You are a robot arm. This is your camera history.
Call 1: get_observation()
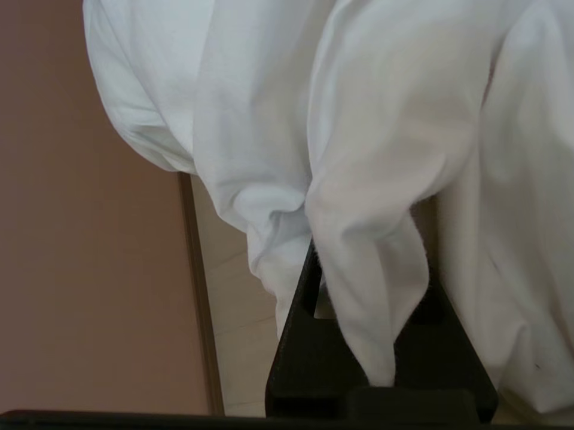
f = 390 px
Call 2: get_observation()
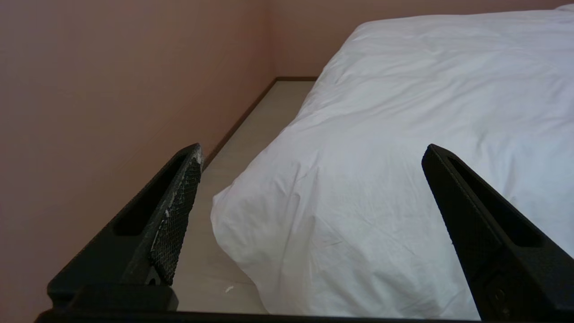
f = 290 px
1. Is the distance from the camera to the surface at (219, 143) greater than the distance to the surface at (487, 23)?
yep
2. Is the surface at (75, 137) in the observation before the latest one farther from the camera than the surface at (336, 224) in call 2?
yep
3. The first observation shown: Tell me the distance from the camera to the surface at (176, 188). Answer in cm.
133.3cm
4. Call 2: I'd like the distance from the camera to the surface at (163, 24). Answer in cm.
123.7cm
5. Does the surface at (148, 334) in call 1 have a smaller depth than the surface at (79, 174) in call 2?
nope
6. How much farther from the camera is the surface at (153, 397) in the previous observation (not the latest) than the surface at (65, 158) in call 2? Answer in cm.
15.0cm
